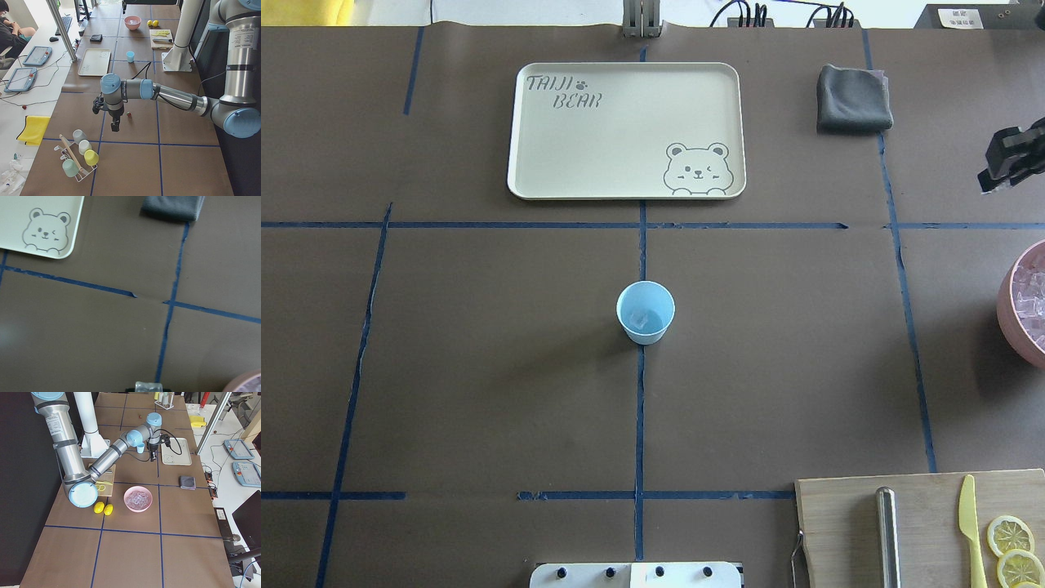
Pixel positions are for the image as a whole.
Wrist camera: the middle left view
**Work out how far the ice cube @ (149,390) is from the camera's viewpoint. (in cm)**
around 15.2 cm

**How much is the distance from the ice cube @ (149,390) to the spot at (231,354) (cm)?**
around 31.4 cm

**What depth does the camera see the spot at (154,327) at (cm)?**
around 42.2 cm

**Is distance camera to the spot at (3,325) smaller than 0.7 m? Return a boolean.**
true

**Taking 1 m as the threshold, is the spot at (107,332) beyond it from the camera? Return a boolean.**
false

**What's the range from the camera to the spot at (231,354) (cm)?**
around 40.0 cm

